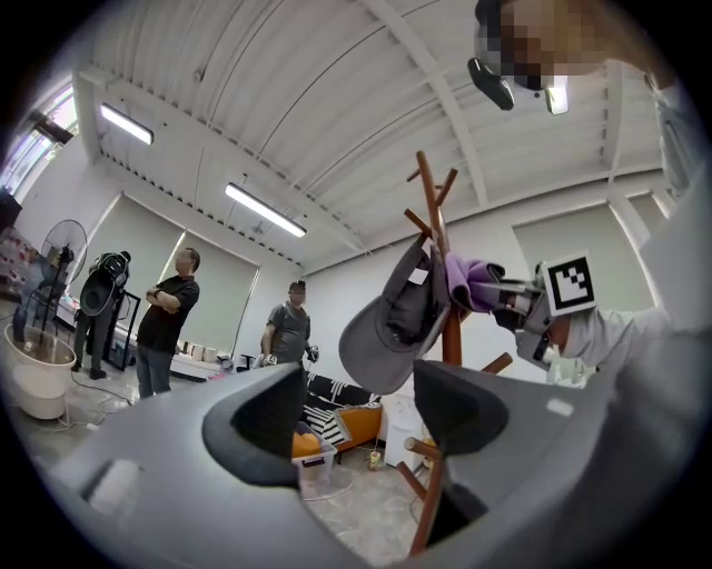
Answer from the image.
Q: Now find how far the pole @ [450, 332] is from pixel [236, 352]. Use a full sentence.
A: The 3D distance between pixel [236, 352] and the pole @ [450, 332] comes to 3.66 meters.
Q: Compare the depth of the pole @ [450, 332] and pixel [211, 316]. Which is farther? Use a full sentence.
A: Between the pole @ [450, 332] and pixel [211, 316], the object deeper in the scene is pixel [211, 316].
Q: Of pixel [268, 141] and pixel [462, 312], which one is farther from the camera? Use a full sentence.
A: Measured from the camera, the farther of pixel [462, 312] and pixel [268, 141] is pixel [268, 141].
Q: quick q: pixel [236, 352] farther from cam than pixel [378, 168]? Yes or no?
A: Yes
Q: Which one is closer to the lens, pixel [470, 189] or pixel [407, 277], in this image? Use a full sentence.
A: Of pixel [470, 189] and pixel [407, 277], the lower depth value goes to pixel [407, 277].
